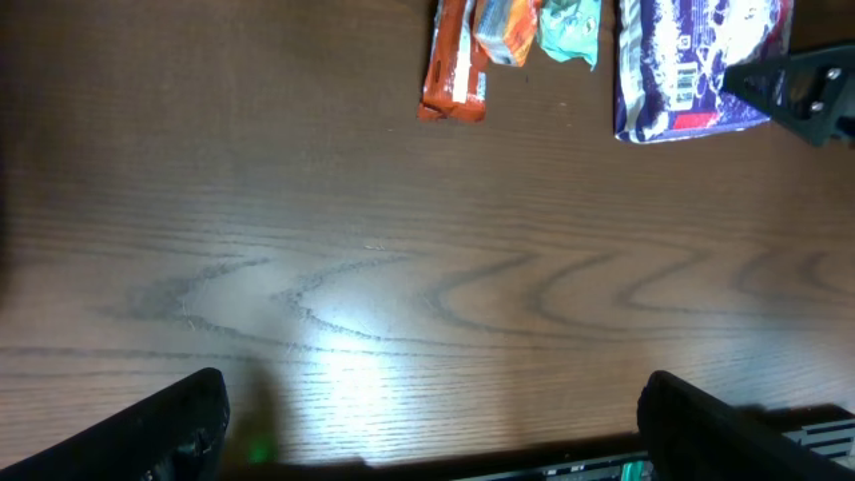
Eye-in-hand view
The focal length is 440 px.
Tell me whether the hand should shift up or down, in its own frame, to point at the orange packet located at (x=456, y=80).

up

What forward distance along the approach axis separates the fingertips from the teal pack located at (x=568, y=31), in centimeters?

26.3 centimeters

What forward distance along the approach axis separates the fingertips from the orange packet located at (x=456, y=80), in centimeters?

25.5 centimeters

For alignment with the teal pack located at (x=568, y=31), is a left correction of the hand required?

no

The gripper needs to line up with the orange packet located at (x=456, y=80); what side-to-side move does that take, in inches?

right by 0.7 inches

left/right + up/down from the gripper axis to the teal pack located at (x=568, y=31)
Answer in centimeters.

right by 9.6 centimeters, then up by 7.2 centimeters

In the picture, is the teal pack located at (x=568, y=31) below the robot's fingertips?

no

